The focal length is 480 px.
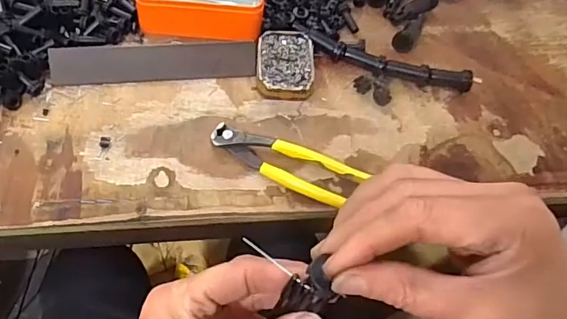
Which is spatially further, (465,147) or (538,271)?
(465,147)

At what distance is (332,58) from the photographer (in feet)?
1.814

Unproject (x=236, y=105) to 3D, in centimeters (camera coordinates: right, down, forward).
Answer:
(-5.1, -5.7, 50.7)

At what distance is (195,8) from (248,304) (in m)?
0.373

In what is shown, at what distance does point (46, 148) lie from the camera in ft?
1.474

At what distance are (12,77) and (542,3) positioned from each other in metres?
0.642

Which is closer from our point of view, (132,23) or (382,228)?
(382,228)

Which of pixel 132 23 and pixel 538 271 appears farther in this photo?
pixel 132 23

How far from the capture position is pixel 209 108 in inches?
19.71

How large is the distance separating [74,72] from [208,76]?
14.1 cm

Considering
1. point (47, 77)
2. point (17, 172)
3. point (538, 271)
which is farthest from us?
point (47, 77)

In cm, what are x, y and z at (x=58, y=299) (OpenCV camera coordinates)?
(-21.8, 13.5, 45.1)

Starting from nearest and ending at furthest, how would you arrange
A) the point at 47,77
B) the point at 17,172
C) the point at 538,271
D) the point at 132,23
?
the point at 538,271, the point at 17,172, the point at 47,77, the point at 132,23

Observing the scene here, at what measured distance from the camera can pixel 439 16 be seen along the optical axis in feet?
2.039

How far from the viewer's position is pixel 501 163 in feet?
1.637

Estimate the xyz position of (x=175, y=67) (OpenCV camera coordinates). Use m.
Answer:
(-0.120, -0.101, 0.518)

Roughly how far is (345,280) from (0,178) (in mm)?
358

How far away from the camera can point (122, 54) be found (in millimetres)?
504

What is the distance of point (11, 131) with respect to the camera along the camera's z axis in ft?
1.486

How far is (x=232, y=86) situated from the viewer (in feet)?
1.702

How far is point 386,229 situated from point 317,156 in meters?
0.266

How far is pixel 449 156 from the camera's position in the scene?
498mm

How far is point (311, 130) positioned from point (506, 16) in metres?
0.316
